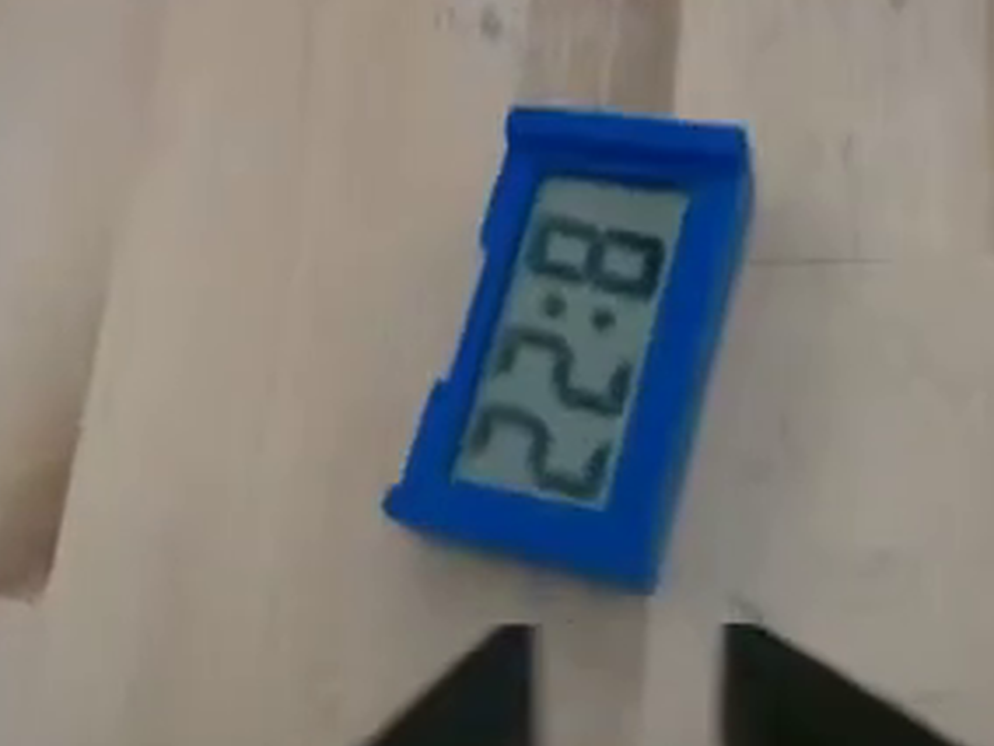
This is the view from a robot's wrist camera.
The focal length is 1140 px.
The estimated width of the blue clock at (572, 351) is 34mm.
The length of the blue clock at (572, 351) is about 63mm.
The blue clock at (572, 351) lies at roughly 154mm from the camera.
